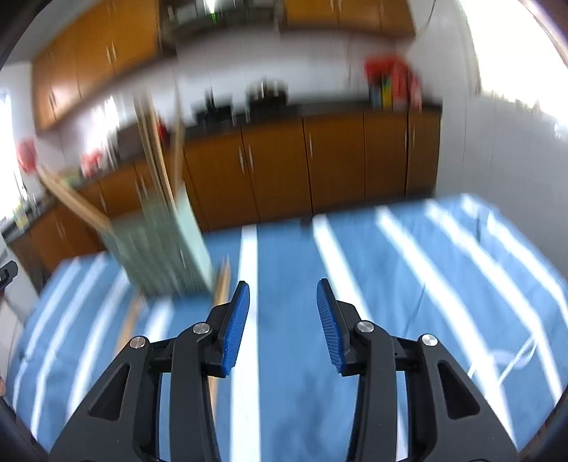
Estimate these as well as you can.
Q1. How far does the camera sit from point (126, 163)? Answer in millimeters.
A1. 1136 mm

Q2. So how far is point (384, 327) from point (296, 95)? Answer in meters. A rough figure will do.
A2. 1.83 m

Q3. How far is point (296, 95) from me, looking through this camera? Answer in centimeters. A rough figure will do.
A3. 157 cm

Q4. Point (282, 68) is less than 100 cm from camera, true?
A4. nope

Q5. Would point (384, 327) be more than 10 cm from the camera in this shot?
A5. yep

